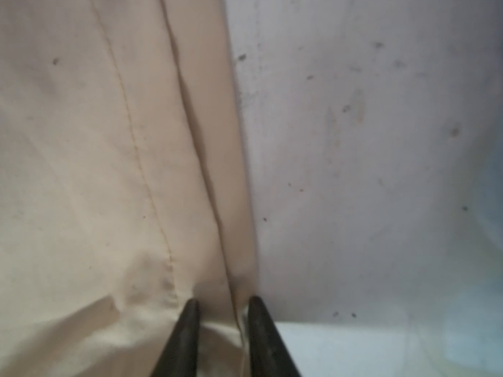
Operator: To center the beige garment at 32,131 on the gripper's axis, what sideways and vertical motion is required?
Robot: It's 0.065 meters left and 0.061 meters up.
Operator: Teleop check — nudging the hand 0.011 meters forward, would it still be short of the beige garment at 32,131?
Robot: Yes
